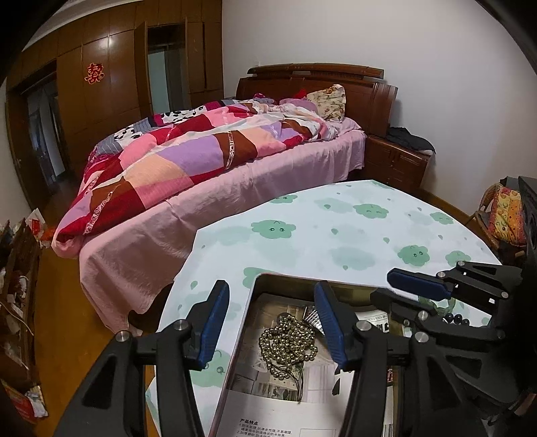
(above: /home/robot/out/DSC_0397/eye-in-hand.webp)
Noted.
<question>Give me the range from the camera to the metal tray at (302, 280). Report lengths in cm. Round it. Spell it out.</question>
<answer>twenty centimetres</answer>
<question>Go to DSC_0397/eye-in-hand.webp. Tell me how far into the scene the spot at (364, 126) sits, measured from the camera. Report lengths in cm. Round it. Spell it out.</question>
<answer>one hundred forty-two centimetres</answer>
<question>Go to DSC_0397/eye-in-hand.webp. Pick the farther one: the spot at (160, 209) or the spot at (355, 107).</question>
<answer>the spot at (355, 107)</answer>
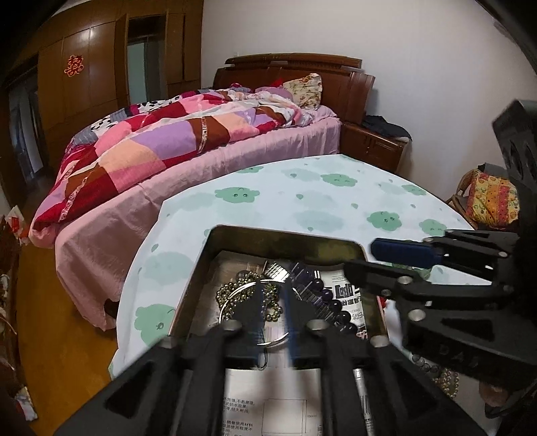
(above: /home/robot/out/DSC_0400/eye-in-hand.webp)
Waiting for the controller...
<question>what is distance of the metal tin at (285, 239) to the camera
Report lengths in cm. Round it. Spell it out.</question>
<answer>twenty centimetres</answer>
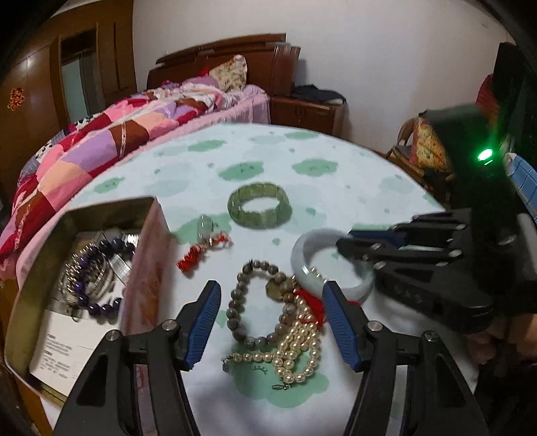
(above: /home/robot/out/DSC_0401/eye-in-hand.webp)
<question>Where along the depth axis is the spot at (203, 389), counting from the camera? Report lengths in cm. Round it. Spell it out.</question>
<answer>ten centimetres</answer>
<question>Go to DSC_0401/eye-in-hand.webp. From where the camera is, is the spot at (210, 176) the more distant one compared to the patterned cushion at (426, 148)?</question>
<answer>no</answer>
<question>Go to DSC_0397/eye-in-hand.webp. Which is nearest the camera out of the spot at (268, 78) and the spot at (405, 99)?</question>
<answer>the spot at (405, 99)</answer>
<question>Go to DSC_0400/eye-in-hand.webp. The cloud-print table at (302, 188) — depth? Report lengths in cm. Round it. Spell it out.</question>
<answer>thirty-three centimetres</answer>
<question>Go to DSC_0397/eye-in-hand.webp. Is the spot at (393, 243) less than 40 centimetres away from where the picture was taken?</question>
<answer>yes</answer>
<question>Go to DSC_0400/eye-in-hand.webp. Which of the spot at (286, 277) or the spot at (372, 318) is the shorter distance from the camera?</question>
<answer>the spot at (372, 318)</answer>
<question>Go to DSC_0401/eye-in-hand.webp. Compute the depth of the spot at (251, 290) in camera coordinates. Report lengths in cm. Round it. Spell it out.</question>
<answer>sixteen centimetres</answer>
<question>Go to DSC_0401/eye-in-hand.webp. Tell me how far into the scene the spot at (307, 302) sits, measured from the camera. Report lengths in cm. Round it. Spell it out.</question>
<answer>fourteen centimetres</answer>
